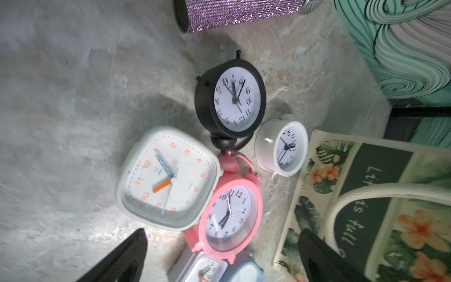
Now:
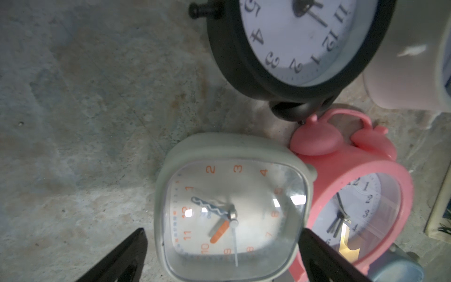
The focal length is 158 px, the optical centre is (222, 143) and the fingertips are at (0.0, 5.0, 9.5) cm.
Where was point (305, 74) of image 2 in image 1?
[230, 126]
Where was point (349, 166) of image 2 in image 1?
[238, 178]
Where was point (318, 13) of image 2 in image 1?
[239, 106]
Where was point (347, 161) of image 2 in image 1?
[238, 176]
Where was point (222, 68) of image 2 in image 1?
[196, 105]
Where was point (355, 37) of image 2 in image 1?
[250, 121]
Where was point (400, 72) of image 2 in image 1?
[265, 148]
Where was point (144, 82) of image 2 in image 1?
[154, 88]
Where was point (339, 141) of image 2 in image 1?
[237, 167]
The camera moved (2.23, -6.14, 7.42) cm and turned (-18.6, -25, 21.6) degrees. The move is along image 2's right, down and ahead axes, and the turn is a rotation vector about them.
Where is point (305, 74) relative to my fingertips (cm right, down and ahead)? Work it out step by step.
Match in image 1: (230, 126)
Lens distortion: small
Corrected for the turn = (230, 126) rotated by (18.6, 25, -21.6) degrees = (289, 47)
Disparity in y = 47 - 74 = -27 px
Pixels from centre = 47 - 143 = -96 px
Depth = (focal length × move down - pixels from centre × move ahead) / disparity = (158 × (-6.14) - (-96) × 7.42) / (-27) = (-970.12 - (-712.32)) / (-27) = -257.8 / (-27) = 9.5 cm
Right of the camera ≈ 5.0 cm
Down from the camera ≈ -3.9 cm
From the fingertips = (right, down, depth) - fingertips = (5.0, -3.9, 9.5) - (0.0, 5.0, 9.5) = (5.0, -8.9, 0.0) cm
Is that point where the fingertips would close? no
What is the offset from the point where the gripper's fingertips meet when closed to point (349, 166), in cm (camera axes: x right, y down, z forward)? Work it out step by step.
Match in image 1: (238, 178)
Lens distortion: small
Corrected for the turn = (238, 178) rotated by (18.6, 25, -21.6) degrees = (318, 104)
Disparity in y = 104 - 166 = -62 px
Pixels from centre = 104 - 143 = -39 px
Depth = (focal length × move down - pixels from centre × move ahead) / disparity = (158 × (-6.14) - (-39) × 7.42) / (-62) = (-970.12 - (-289.38)) / (-62) = -680.74 / (-62) = 11.0 cm
Right of the camera = (x - centre x) × depth / focal length = (349 - 222) × 11.0 / 158 = 8.8 cm
Down from the camera = (y - centre y) × depth / focal length = (166 - 143) × 11.0 / 158 = 1.6 cm
From the fingertips = (right, down, depth) - fingertips = (8.8, 1.6, 11.0) - (0.0, 5.0, 9.5) = (8.8, -3.4, 1.5) cm
Is that point where the fingertips would close? no
